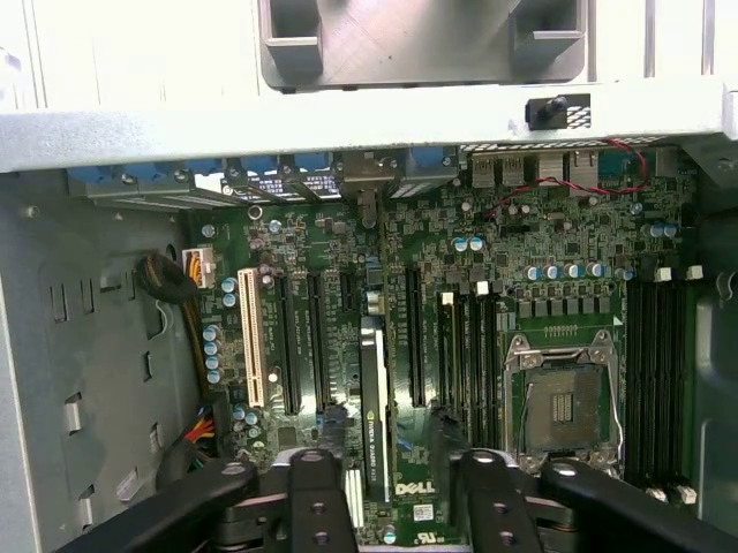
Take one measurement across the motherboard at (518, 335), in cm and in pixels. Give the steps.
Actual size ~ 30.5 cm
Edges: (227, 399), (688, 299)
Size in pixels = sqrt((688 - 227)**2 + (399 - 299)**2) = 472 px
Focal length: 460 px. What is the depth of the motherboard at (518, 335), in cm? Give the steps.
Distance = focal length * actual size / size in pixels = 460 * 30.5 / 472 = 29.7 cm
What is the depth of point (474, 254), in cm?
28.8
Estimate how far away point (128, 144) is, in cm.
13.2
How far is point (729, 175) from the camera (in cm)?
22.9
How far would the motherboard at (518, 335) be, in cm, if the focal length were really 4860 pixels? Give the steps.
Distance = focal length * actual size / size in pixels = 4860 * 30.5 / 472 = 314.0 cm
